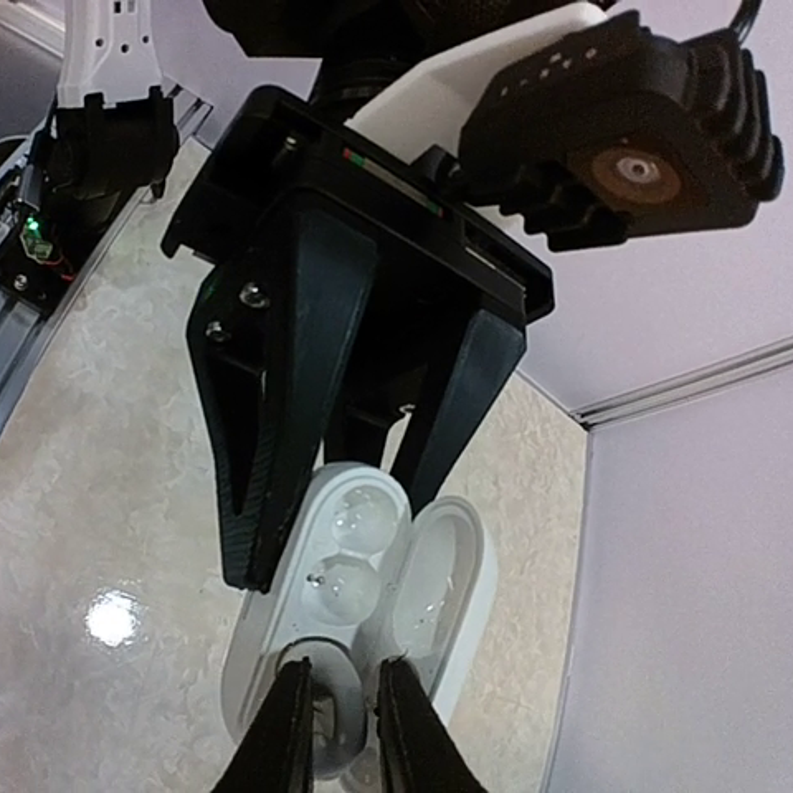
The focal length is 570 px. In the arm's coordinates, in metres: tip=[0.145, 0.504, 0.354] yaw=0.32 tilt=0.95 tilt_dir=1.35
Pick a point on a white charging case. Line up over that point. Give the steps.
White charging case: pixel (377, 585)
Going straight down, the gripper lands at: (331, 682)
Error right in the picture ≈ 0.010 m
Error up in the picture ≈ 0.019 m
Picture right, in the arm's axes = (cos(yaw), sin(yaw)) = (cos(0.32), sin(0.32)) = (0.949, 0.315)
Picture up, in the arm's axes = (-sin(yaw), cos(yaw)) = (-0.315, 0.949)
Move = error right · picture right + error up · picture up = 0.010 · (0.949, 0.315) + 0.019 · (-0.315, 0.949) = (0.004, 0.021) m
New position = tip + move = (0.145, 0.504) + (0.004, 0.021) = (0.149, 0.525) m
Distance to move = √(0.004² + 0.021²) = 0.021 m
Already lined up (within 0.02 m)? 0.021 ≥ 0.02, so no
